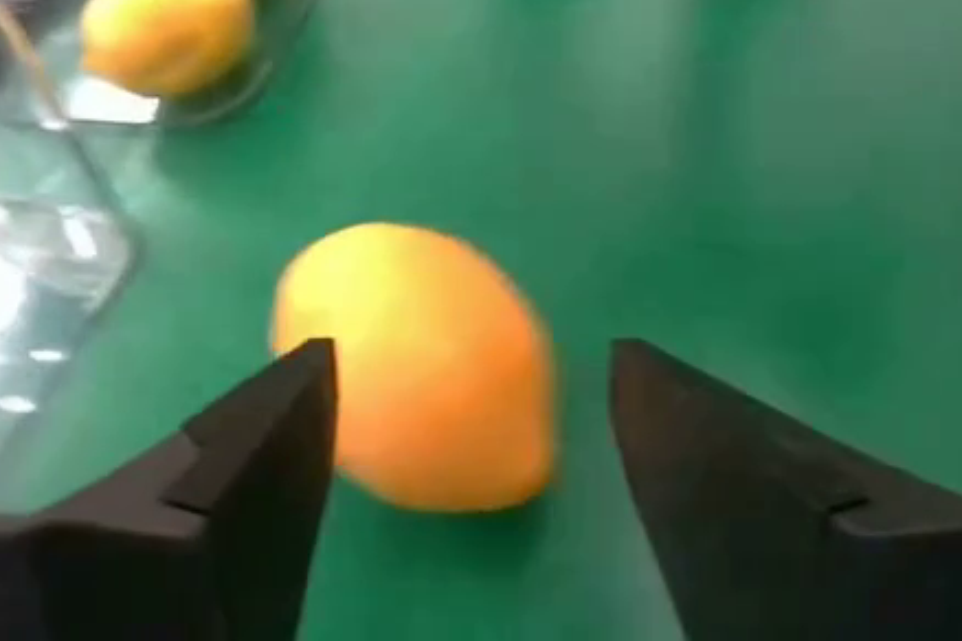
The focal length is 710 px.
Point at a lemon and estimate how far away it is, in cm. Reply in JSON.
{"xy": [418, 367], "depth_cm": 14.5}
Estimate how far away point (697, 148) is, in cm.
23.1
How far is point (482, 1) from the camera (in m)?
0.307
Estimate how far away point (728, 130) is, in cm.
23.3
